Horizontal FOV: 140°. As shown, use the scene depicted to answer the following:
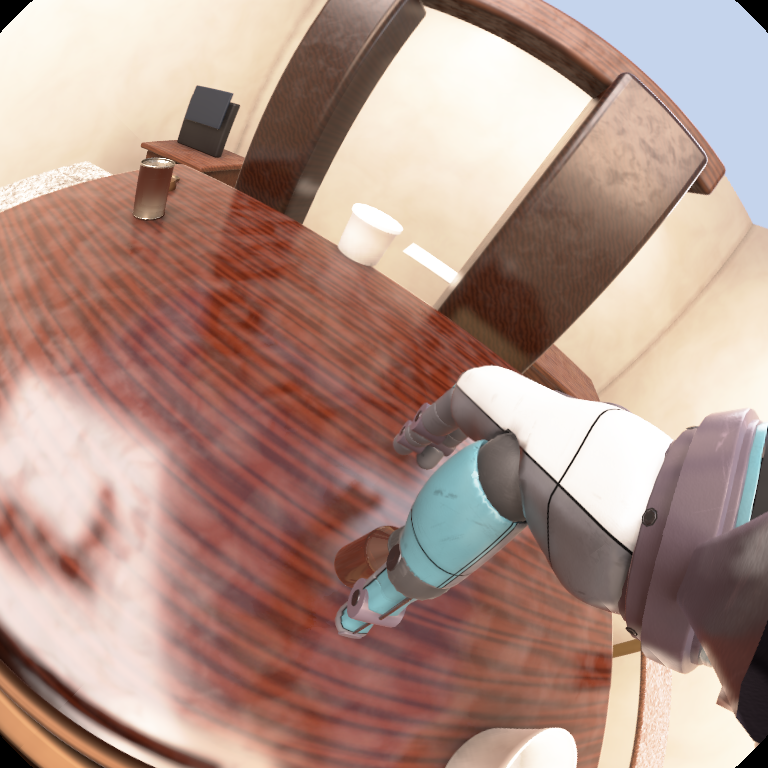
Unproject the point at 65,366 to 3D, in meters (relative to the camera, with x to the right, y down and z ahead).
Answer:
(-0.278, -0.015, 0.172)

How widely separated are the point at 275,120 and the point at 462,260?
1684mm

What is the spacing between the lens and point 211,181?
524mm

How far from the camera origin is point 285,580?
18.2cm

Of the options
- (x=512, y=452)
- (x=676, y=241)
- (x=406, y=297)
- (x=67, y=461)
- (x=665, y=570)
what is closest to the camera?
(x=665, y=570)

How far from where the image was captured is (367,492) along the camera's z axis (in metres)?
0.266

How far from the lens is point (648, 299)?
164.2cm

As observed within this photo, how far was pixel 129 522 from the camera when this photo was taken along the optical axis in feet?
0.483

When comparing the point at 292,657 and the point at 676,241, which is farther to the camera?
the point at 676,241

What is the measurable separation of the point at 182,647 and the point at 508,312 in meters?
0.767

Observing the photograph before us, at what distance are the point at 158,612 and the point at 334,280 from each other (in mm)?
471

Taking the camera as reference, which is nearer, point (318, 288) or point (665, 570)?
point (665, 570)

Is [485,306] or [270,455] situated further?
[485,306]

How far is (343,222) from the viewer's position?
205.5 cm

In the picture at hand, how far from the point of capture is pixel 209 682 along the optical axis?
10.7cm

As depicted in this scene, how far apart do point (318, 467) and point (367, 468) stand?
1.90 inches

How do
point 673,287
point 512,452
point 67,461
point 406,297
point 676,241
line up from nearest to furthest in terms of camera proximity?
1. point 512,452
2. point 67,461
3. point 406,297
4. point 676,241
5. point 673,287

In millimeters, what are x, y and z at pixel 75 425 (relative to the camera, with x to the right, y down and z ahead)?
(-238, 32, 157)

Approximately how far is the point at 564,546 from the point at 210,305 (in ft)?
1.208

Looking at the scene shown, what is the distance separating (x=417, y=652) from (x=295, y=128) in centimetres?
88.3

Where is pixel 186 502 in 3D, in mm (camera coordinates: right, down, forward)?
(-140, 84, 181)

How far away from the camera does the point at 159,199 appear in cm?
33.0

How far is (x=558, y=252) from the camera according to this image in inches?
21.97
